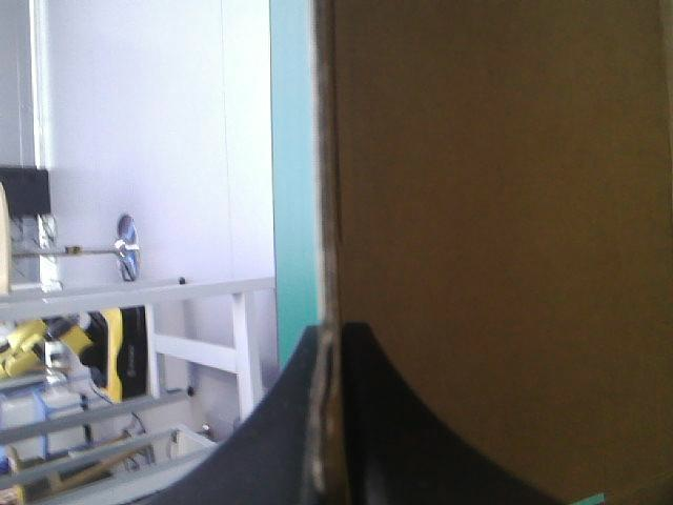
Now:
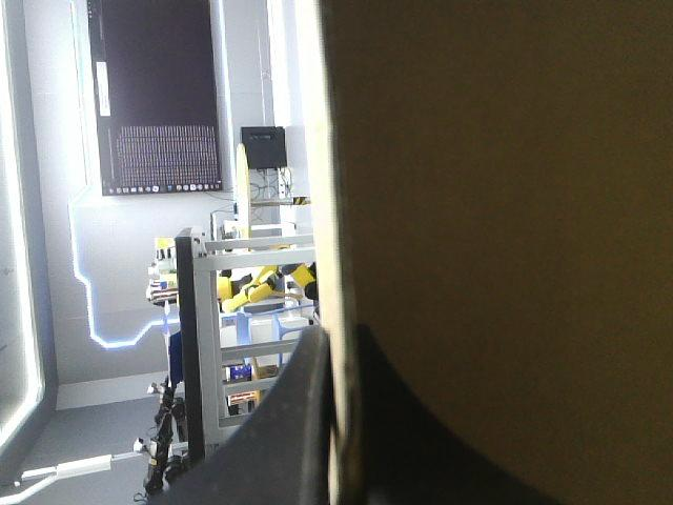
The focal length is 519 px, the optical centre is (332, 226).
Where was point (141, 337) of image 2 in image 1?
out of view
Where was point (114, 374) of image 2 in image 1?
out of view
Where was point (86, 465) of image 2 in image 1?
out of view
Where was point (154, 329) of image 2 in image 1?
out of view
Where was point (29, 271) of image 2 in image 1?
out of view
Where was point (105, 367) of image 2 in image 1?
out of view
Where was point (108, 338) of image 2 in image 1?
out of view
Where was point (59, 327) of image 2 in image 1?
out of view
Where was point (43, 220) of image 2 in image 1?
out of view
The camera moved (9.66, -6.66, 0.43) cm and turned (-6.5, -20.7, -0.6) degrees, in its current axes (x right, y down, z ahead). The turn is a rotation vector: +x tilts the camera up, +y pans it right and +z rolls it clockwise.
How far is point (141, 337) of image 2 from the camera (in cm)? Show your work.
Match in image 1: out of view, so can't triangulate
Estimated depth ≈ 440.3 cm
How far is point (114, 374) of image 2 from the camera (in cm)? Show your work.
Match in image 1: out of view, so can't triangulate
Estimated depth ≈ 442.0 cm
